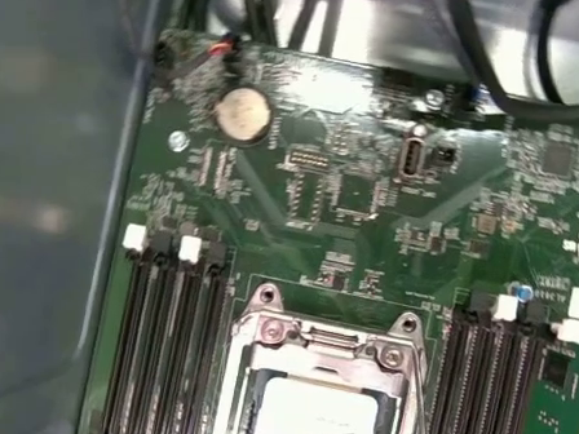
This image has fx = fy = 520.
Operator: Guess how far the point at (306, 408) is from the lens.
Robot: Approximately 186mm.
Operator: In this picture, how far from the camera is the point at (287, 158)?
Robot: Approximately 203mm.
Operator: Can you tell how far the point at (157, 150) is from the camera?
Robot: Approximately 205mm.
Operator: How far away does the point at (222, 344) sit from the point where this was shot?
Robot: Approximately 196mm.
Operator: Estimate how far from the lens the point at (379, 429) is.
Robot: Approximately 187mm.
Operator: 90mm — is the point at (127, 142) closer than that to the camera? Yes or no?
Robot: No.
Operator: What's the spatial distance between the point at (379, 429) and the point at (222, 344)?
Robot: Approximately 68mm.
